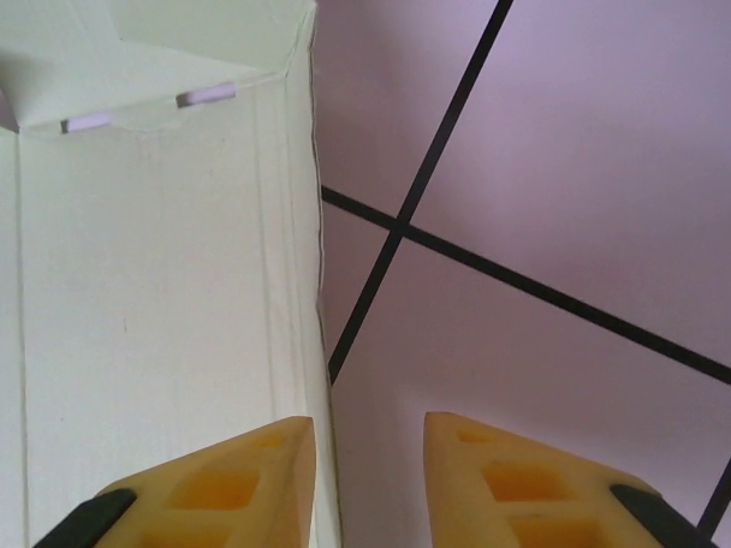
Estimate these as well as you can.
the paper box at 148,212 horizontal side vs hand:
left
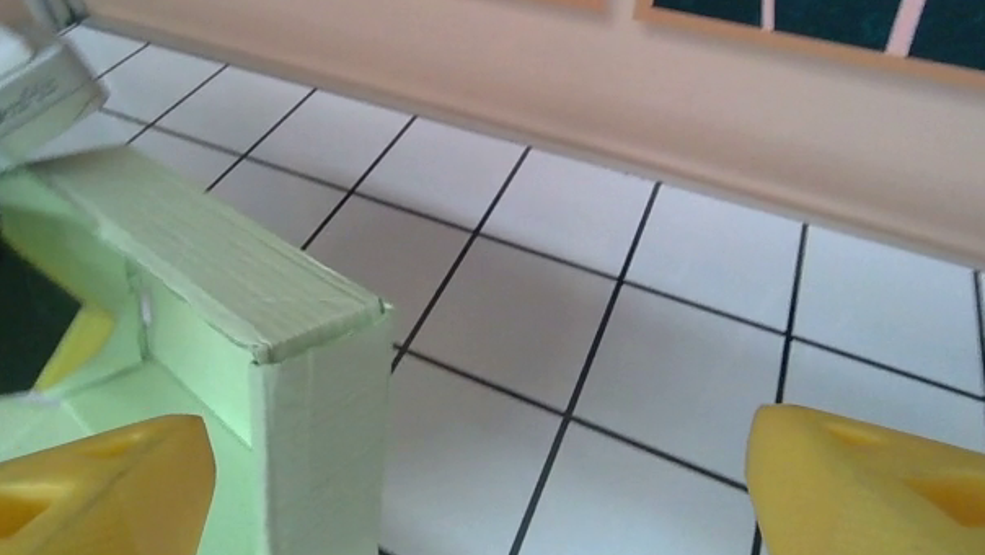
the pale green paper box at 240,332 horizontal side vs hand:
left
